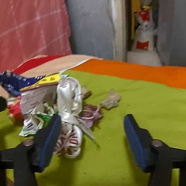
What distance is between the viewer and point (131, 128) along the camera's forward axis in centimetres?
9.8

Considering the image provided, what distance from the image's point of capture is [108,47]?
649 millimetres

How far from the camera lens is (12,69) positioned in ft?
1.075

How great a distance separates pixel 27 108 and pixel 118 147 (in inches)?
4.90

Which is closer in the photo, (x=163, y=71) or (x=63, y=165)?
(x=63, y=165)

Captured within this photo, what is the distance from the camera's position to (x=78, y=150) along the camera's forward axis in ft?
0.430

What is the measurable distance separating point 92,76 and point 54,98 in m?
0.086

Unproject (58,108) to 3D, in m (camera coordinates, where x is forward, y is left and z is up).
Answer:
(0.152, 0.040, -0.018)

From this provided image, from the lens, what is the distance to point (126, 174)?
115 mm

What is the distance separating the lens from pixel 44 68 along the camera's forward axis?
0.905 ft

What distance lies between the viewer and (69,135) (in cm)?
13.3

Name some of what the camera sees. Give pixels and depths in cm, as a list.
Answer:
- small crumpled brownish scrap (111,100): 19.2 cm

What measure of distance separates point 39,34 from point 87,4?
0.295 metres

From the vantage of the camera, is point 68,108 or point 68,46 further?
point 68,46

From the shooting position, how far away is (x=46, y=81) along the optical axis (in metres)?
0.172

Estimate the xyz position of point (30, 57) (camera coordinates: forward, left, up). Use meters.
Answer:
(0.384, 0.198, 0.108)

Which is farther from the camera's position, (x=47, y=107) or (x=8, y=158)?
(x=47, y=107)

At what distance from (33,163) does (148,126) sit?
136mm
